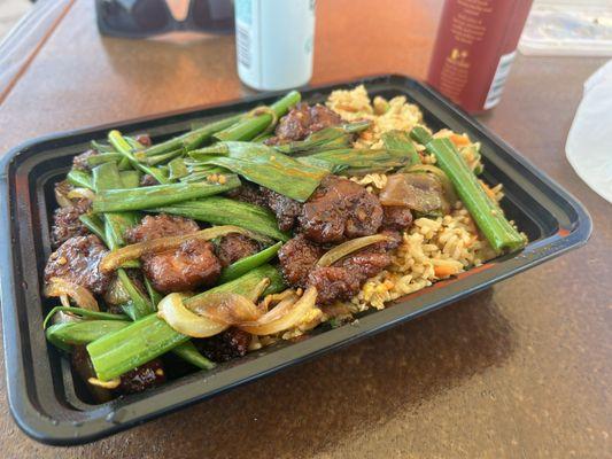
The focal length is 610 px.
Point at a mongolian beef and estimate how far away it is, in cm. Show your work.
Pixel: (257, 234)
Endpoints: (47, 293), (481, 169)
Size in pixels = √((481 − 47)² + (293 − 169)²) = 451 px
Actual size ≈ 17.3 cm
Depth = focal length × actual size ÷ size in pixels = 610 × 17.3 ÷ 451 = 23.4 cm
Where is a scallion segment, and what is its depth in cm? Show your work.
Pixel: (159, 332)
Endpoints: (94, 366), (278, 272)
Size in pixels = √((278 − 94)² + (366 − 272)²) = 207 px
Actual size ≈ 6.6 cm
Depth = focal length × actual size ÷ size in pixels = 610 × 6.6 ÷ 207 = 19.4 cm
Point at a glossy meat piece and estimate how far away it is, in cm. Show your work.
Pixel: (178, 259)
Endpoints: (140, 223), (209, 285)
Size in pixels = √((209 − 140)² + (285 − 223)²) = 93 px
Actual size ≈ 3.2 cm
Depth = focal length × actual size ÷ size in pixels = 610 × 3.2 ÷ 93 = 21.0 cm
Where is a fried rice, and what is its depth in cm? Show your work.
Pixel: (425, 234)
Endpoints: (397, 96), (413, 292)
Size in pixels = √((413 − 397)² + (292 − 96)²) = 197 px
Actual size ≈ 7.7 cm
Depth = focal length × actual size ÷ size in pixels = 610 × 7.7 ÷ 197 = 23.8 cm
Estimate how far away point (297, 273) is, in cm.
22.1
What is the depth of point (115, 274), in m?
0.217
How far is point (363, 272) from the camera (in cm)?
22.5
